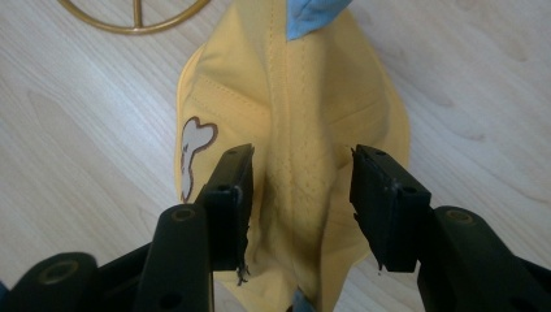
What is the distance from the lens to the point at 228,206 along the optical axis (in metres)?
0.073

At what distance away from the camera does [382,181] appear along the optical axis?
7.8cm

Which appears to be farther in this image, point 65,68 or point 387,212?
point 65,68

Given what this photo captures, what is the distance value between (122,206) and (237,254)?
0.183 meters

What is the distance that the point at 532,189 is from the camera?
20.3 cm

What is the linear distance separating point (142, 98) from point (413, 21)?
21.0cm

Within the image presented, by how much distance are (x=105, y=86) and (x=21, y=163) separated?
9.4cm

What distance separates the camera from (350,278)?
214mm

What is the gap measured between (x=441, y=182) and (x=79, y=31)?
0.298 meters

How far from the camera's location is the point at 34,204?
22.7 cm

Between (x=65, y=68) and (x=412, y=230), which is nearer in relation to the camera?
(x=412, y=230)

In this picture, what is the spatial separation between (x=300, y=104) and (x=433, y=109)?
0.164 meters

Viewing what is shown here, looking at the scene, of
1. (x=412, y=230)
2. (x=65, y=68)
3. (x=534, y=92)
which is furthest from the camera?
(x=65, y=68)

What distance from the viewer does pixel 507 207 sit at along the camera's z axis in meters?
0.204

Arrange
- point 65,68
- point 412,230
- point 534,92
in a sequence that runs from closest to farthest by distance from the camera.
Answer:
point 412,230 < point 534,92 < point 65,68

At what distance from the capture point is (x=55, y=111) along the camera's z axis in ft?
0.729

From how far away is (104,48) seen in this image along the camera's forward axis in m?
0.217

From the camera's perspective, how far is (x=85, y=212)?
0.735 ft

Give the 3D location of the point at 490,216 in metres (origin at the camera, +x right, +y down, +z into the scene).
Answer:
(0.158, 0.045, 0.206)

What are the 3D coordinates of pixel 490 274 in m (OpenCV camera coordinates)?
(0.039, 0.022, 0.051)

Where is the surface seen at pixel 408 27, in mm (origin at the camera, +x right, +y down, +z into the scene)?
(97, -92, 203)

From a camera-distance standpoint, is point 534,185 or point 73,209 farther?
point 73,209

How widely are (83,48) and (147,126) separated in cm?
7.9
